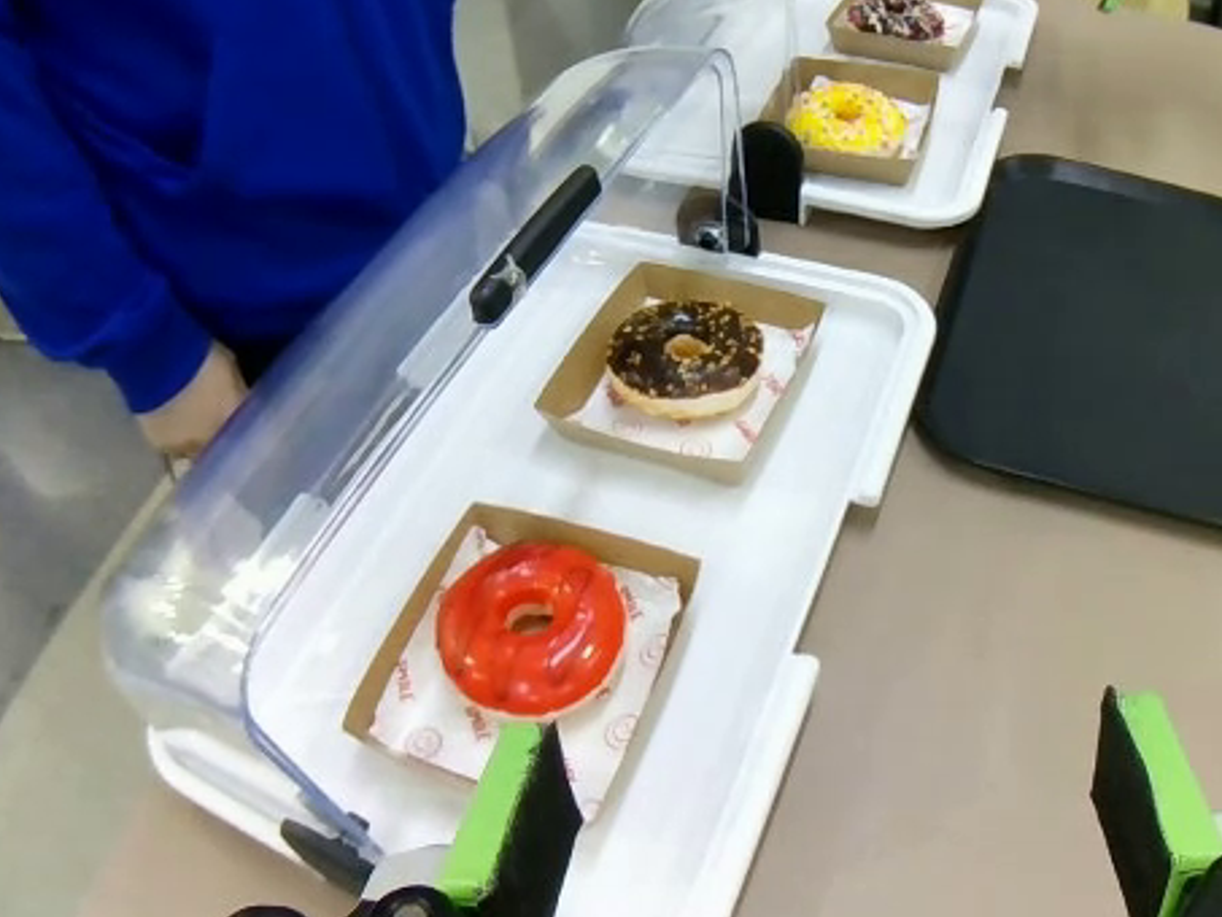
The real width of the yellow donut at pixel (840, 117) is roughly 9.3 cm.
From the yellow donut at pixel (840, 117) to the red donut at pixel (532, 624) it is 48.8 cm.
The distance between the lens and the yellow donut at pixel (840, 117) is 75.5 cm.
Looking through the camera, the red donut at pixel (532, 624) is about 45.9 cm away.
